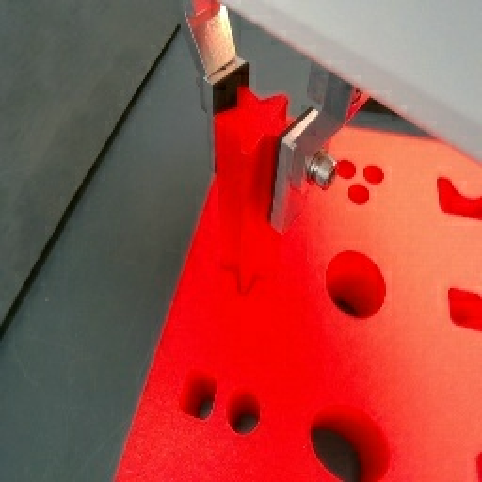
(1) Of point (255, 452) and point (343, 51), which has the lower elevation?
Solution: Point (255, 452) is lower.
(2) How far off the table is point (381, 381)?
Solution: Its height is 5.0 cm.
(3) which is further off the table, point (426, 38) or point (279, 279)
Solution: Point (426, 38) is higher.
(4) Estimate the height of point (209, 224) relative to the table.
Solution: Its height is 5.0 cm.
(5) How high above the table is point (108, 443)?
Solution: It's 0.0 cm up.
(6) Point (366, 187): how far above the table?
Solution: It's 5.0 cm up.
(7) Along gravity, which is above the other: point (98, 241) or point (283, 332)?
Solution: It's point (283, 332).
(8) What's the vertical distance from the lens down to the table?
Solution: The camera is at 21.3 cm.
